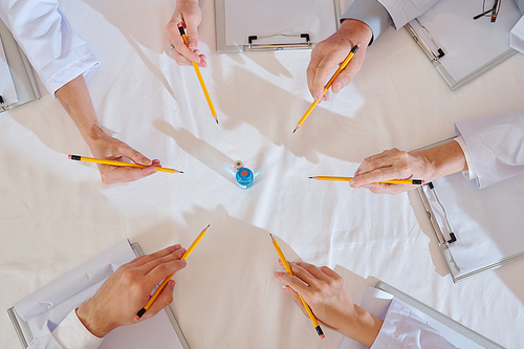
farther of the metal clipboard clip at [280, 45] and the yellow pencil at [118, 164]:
the metal clipboard clip
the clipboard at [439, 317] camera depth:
27 inches
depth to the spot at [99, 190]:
29 inches
